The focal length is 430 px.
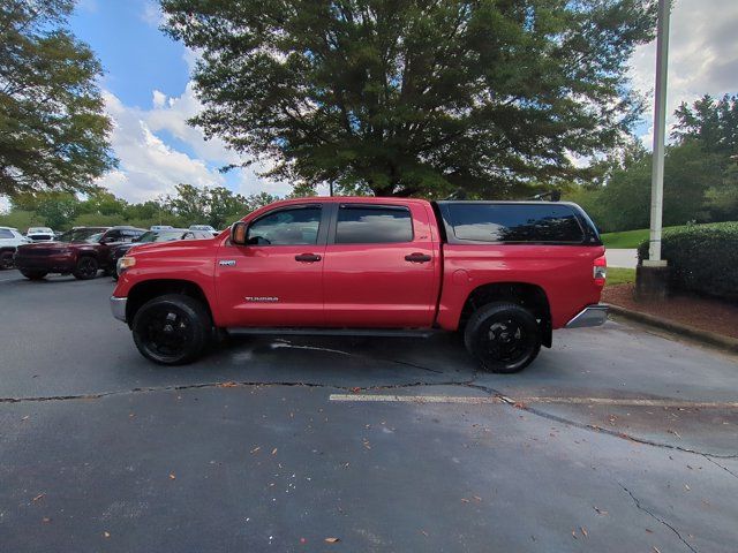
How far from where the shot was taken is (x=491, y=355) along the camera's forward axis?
477cm

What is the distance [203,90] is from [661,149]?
1267 centimetres

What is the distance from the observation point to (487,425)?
141 inches

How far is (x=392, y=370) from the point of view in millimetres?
4859

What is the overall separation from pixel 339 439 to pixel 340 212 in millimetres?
2548

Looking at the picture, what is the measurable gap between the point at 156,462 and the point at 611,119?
523 inches

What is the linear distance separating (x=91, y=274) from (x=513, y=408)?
13911 mm

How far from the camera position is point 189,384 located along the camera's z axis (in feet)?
14.3

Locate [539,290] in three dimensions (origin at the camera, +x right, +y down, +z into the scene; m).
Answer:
(1.93, 0.16, 4.82)

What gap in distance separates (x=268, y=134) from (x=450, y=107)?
6.27 m

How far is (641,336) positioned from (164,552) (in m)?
6.92

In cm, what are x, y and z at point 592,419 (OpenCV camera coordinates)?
(196, 126, 373)

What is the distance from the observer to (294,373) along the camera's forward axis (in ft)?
15.4

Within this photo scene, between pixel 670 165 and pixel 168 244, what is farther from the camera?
pixel 670 165

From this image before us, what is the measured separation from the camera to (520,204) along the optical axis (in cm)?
485

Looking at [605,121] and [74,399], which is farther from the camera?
[605,121]

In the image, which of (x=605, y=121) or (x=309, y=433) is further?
(x=605, y=121)

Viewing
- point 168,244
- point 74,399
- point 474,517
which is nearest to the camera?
point 474,517

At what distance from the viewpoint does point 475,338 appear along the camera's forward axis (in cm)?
473

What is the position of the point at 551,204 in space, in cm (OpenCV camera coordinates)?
(208, -82, 486)

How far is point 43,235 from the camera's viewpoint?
28172mm

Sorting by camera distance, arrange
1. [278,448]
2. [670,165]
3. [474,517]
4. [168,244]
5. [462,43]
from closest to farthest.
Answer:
[474,517] → [278,448] → [168,244] → [462,43] → [670,165]

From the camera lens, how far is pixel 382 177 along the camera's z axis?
11.8 metres
